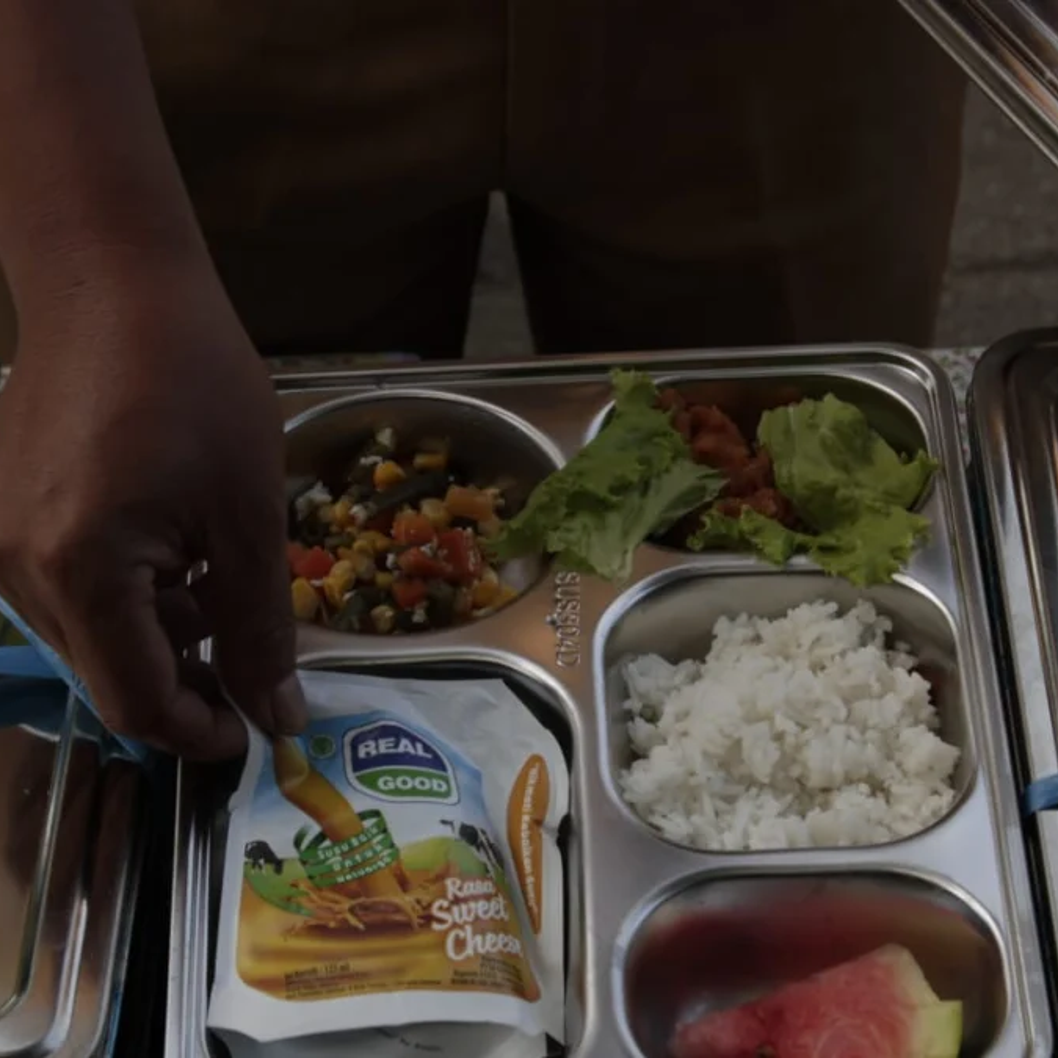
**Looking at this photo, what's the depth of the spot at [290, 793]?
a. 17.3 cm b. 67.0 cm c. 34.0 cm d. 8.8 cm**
b

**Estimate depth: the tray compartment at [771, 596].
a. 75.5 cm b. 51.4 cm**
a

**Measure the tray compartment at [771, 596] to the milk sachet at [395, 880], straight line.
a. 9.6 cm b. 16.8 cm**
b

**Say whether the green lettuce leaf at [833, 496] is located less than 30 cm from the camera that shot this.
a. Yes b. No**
b

